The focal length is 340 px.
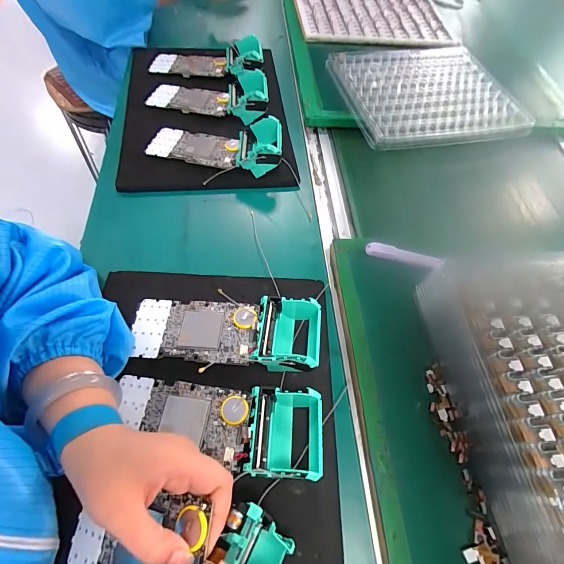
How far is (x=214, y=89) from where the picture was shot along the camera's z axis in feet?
1.880

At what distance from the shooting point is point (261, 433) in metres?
0.286

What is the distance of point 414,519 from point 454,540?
0.032 m

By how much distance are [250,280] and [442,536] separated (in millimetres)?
295

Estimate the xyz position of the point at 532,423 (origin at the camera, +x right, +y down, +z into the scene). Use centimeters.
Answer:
(19.3, 11.0, 26.5)

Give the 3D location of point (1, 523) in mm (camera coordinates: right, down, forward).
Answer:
(-176, 152, 203)

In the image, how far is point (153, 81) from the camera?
588mm

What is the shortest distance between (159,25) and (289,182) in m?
0.498

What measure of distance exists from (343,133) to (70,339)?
505 mm

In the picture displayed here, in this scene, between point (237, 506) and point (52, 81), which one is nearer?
point (237, 506)

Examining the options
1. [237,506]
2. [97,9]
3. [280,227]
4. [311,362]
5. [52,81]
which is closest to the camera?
[237,506]

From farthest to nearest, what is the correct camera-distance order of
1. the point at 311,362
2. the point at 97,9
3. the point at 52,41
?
the point at 52,41, the point at 97,9, the point at 311,362

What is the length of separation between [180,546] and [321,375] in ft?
0.599

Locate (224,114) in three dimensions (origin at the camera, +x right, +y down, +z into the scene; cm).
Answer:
(-9.3, -26.7, 53.3)

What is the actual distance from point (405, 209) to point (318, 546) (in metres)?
0.622

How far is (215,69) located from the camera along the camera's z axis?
597mm

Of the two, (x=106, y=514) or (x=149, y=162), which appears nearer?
(x=106, y=514)

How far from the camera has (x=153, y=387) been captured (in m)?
0.314

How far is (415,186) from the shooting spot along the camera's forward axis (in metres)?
0.668

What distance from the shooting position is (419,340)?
0.360 metres

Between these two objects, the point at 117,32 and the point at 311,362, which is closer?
the point at 311,362

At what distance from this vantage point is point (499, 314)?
1.016 feet

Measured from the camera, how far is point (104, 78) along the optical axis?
0.771m
